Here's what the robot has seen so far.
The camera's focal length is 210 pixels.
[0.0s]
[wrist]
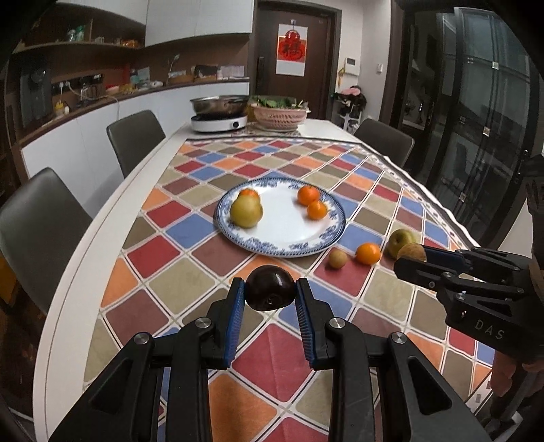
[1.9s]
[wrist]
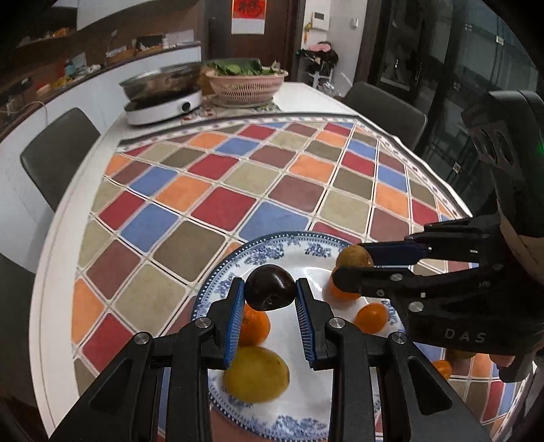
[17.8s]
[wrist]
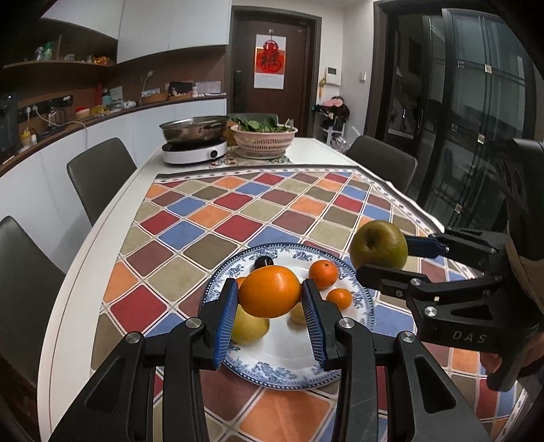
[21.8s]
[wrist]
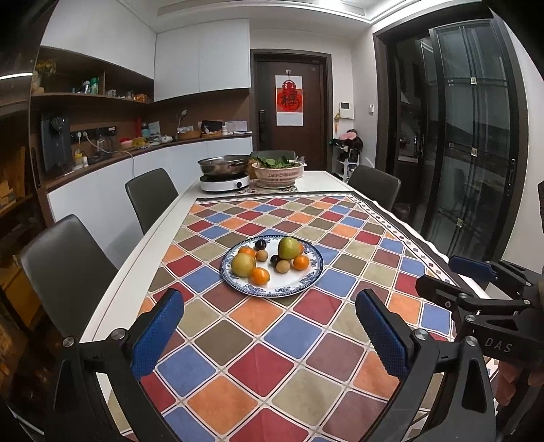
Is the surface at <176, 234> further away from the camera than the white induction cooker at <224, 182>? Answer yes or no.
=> No.
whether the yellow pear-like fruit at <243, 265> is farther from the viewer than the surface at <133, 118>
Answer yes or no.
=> No.
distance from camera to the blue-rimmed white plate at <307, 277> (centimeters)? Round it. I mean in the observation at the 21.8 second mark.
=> 40
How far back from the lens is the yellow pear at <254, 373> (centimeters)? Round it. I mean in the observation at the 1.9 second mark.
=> 12
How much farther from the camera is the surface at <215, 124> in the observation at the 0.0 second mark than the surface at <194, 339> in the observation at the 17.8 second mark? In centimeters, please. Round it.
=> 66
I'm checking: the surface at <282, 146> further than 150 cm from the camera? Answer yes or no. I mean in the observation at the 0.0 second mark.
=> No.
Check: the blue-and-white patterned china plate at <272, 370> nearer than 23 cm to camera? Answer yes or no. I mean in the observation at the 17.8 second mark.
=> Yes.
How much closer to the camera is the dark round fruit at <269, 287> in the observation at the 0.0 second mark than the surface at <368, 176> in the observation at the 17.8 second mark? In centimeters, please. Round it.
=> 57
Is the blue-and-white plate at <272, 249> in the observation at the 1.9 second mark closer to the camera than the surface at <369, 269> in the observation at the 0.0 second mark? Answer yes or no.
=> Yes.
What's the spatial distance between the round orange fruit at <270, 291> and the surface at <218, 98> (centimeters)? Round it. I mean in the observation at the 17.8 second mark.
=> 192
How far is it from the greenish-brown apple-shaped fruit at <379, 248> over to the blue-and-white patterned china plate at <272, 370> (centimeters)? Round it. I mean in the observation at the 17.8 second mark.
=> 15
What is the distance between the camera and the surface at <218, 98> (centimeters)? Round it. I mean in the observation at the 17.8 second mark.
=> 153
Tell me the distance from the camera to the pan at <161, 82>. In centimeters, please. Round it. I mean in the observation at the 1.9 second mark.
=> 38
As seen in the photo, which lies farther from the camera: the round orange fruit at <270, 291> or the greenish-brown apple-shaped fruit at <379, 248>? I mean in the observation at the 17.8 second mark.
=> greenish-brown apple-shaped fruit
